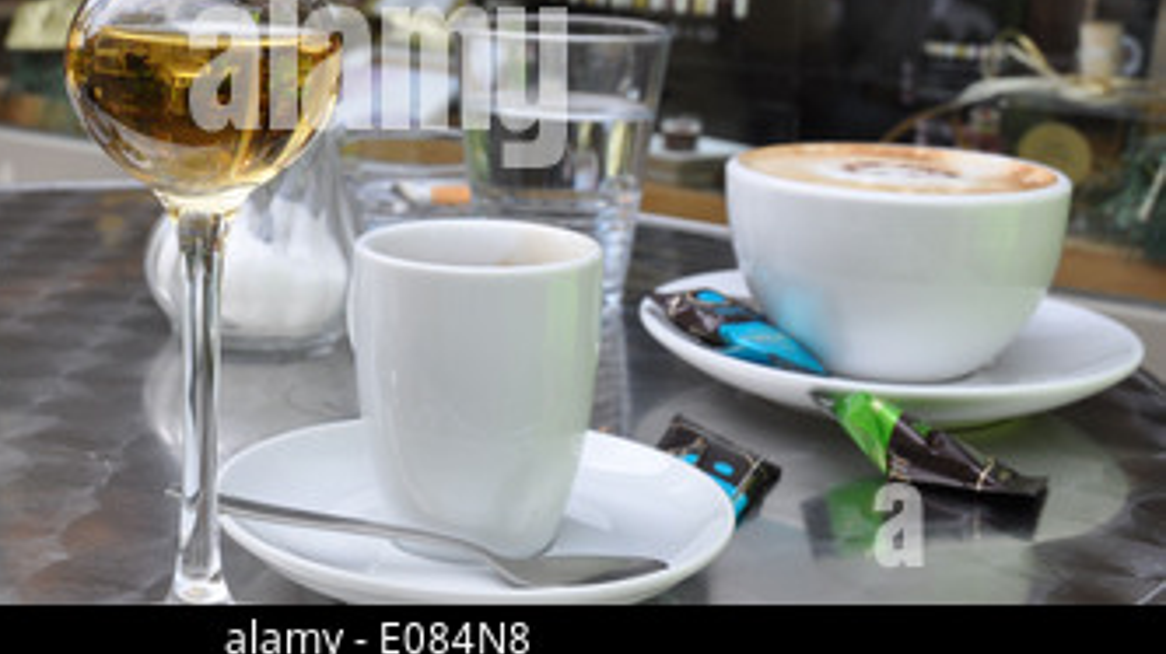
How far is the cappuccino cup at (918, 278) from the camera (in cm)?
73.8
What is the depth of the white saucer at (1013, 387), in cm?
74.8
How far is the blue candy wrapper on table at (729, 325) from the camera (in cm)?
77.6
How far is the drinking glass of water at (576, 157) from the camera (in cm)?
89.1
